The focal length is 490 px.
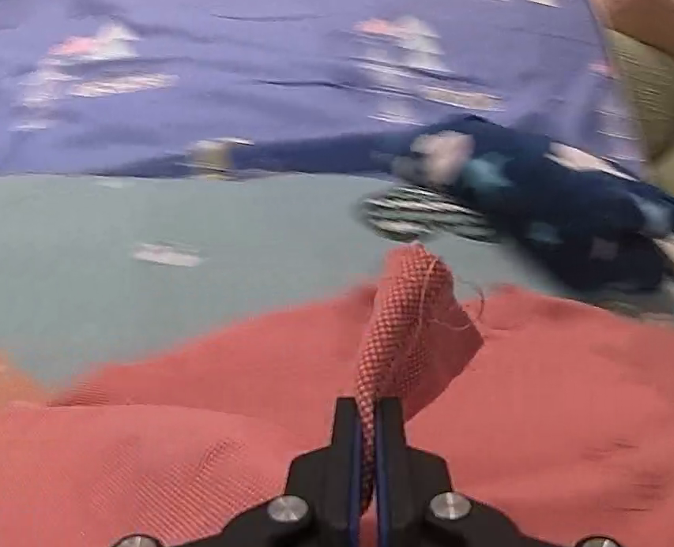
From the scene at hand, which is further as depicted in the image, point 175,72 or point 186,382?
point 175,72

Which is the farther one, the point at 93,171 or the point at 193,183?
the point at 93,171

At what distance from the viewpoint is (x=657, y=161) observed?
45.82 inches

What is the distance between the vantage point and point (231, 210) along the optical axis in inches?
16.24

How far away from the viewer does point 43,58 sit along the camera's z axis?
27.50 inches

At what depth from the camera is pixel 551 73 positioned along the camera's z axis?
955 mm

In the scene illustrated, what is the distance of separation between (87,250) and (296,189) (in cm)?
20.7

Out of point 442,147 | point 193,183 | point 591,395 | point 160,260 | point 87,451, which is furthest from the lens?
point 442,147

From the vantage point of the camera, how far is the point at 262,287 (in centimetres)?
33.6

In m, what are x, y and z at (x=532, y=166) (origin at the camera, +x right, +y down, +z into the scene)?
(0.180, -0.101, 0.422)

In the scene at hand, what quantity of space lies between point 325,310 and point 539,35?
1004 mm

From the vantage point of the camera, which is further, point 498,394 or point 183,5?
point 183,5

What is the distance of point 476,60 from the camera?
2.973 ft

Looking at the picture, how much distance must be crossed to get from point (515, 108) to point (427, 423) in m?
0.79

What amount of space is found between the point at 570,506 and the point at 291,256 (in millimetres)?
259

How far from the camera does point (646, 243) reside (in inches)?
16.64

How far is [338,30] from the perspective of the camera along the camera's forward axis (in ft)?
2.70

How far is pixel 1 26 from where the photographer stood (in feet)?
2.34

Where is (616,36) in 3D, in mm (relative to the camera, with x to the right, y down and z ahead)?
(746, -659, 1058)

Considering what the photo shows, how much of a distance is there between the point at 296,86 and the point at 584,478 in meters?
0.67

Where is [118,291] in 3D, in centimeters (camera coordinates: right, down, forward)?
(-14.9, 1.1, 31.1)

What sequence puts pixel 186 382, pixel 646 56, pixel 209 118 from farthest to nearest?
1. pixel 646 56
2. pixel 209 118
3. pixel 186 382

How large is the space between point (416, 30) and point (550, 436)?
851mm
